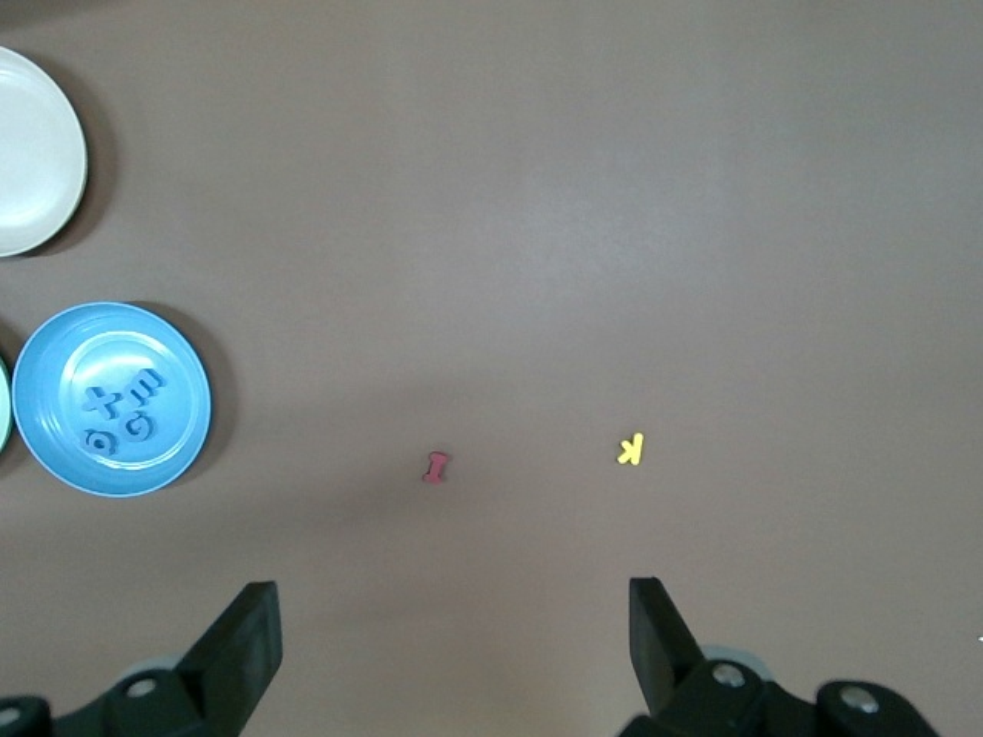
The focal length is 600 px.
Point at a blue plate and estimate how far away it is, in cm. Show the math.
Pixel: (111, 384)
Opposite edges: (13, 399), (209, 399)
Apparent size = 209 - 13 = 196 px
Physical size ≈ 19.5 cm
Distance = focal length × physical size / apparent size = 600 × 19.5 / 196 = 59.7 cm
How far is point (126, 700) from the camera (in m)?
0.099
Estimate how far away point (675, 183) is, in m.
0.589
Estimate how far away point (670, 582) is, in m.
0.640
